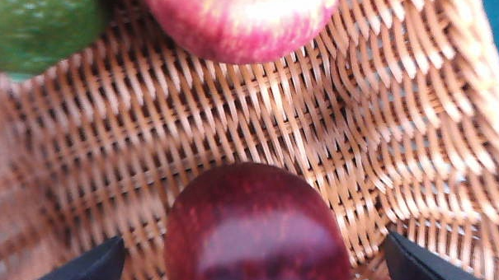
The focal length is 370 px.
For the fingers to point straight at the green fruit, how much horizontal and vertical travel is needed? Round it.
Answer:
3 in left / 3 in up
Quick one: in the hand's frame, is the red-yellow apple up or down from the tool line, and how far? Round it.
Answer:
3 in up
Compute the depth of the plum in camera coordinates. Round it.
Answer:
4 in
